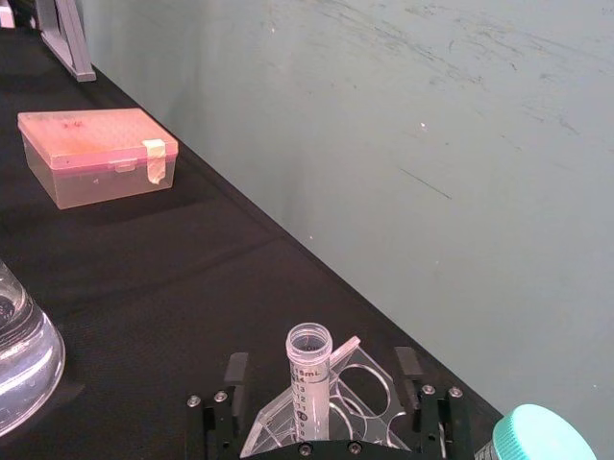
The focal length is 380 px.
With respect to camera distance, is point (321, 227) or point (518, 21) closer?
point (518, 21)

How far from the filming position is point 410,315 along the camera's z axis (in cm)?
77.0

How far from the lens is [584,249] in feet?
1.74

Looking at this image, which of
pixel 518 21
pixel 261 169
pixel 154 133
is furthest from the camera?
pixel 261 169

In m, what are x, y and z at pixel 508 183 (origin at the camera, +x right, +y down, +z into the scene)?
(0.306, -0.070, 0.573)

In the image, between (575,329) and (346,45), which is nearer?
(575,329)

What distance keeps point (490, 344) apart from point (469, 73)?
1.501 ft

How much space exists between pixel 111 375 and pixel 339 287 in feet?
0.66

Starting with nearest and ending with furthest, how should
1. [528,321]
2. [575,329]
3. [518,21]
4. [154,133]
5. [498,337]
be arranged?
[154,133] → [518,21] → [575,329] → [528,321] → [498,337]

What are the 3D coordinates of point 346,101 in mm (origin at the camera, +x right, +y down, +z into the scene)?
(75, -246, 722)

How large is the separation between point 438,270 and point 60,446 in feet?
2.05

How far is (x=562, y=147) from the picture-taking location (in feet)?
1.68

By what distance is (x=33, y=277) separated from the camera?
27.5 centimetres

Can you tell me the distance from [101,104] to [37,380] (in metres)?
0.42

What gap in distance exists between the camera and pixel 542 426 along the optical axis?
14.8 cm

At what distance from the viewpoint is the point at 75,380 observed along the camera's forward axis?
0.23 meters

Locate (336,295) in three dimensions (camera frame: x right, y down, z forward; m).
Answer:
(0.028, 0.061, 0.352)

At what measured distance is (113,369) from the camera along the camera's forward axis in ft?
0.79

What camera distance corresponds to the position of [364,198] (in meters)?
0.76

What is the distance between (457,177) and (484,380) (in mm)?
384

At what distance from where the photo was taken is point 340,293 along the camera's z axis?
14.00 inches

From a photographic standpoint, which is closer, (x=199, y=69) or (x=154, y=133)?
(x=154, y=133)

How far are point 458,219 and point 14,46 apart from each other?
0.75 metres
